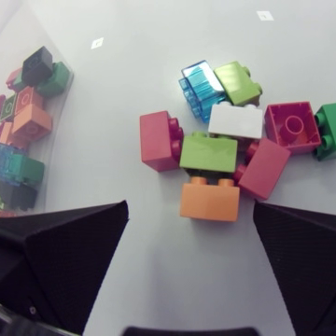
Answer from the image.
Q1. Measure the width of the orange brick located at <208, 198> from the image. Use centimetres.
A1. About 1.9cm, judging by the image.

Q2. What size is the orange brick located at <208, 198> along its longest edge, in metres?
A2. It's 0.031m long.

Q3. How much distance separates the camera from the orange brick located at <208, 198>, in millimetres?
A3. Somewhere near 113mm.

